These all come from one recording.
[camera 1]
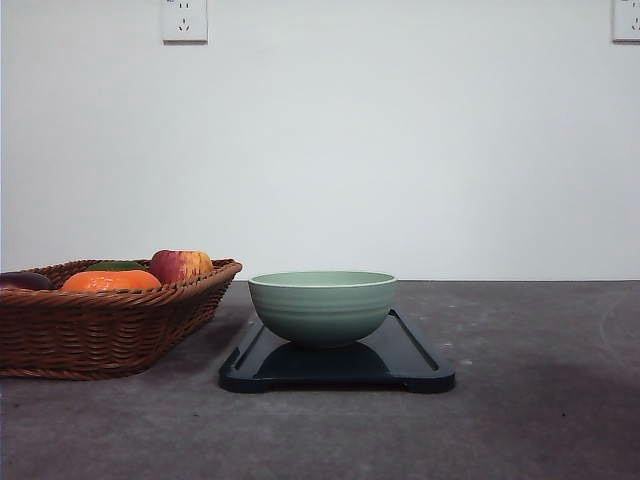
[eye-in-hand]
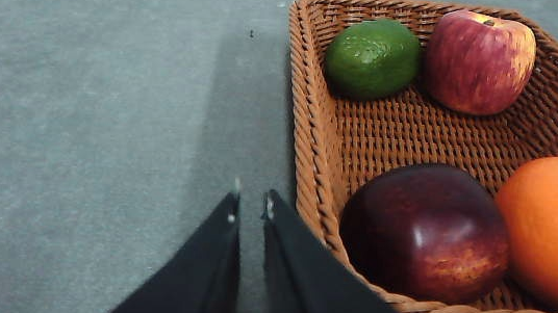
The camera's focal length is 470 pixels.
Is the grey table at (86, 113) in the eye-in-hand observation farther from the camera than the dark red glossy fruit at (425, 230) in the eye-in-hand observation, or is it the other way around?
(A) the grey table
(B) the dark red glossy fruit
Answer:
(A) the grey table
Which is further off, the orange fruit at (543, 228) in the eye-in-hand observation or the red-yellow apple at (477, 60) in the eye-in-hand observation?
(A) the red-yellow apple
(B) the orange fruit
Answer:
(A) the red-yellow apple
